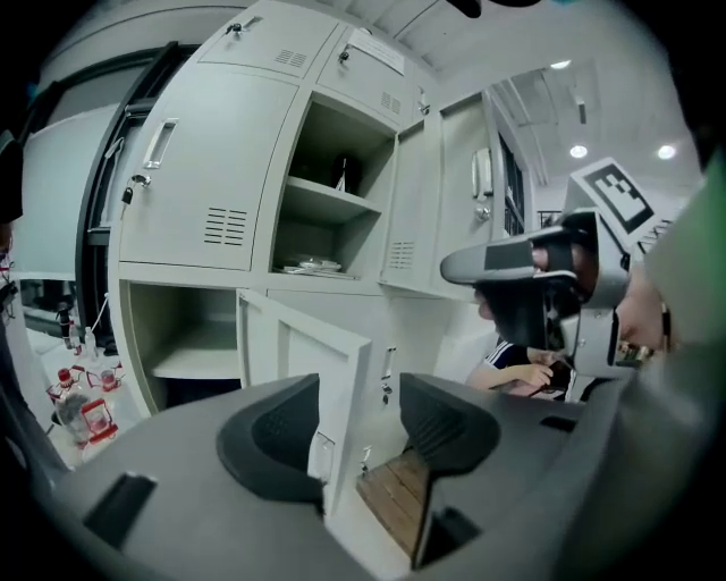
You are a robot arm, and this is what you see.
Q1. Please tell me whether pixel (500, 225) or pixel (382, 184) is farther from the camera.
A1. Pixel (382, 184).

Q2. State how much farther from the camera pixel (283, 227) is than pixel (377, 354). In centimetres, please. Round it. Say it as you would aloud.
A2. Eighteen centimetres.

Q3. Looking at this photo, what's the depth of pixel (405, 308), in centimetres? Round it. Say it as you would aloud.
A3. Forty-seven centimetres.

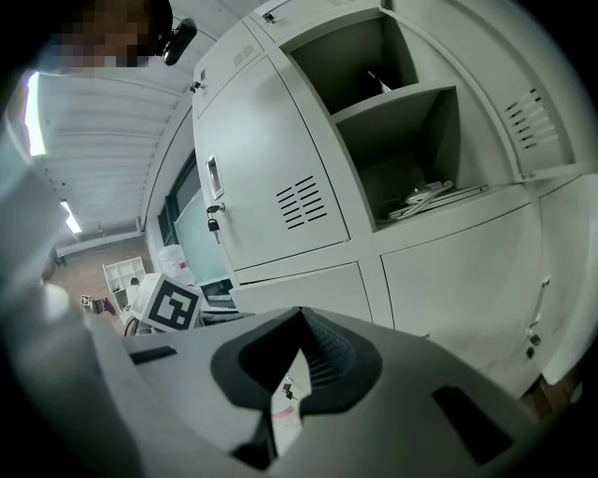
Q4. Please tell me whether pixel (343, 266) or pixel (277, 290) is farther from the camera.
A4. Pixel (277, 290).

Q5. Looking at this photo, what's the depth of pixel (375, 235), in centimetres? Round it. Say it as you would aloud.
A5. Seventeen centimetres.

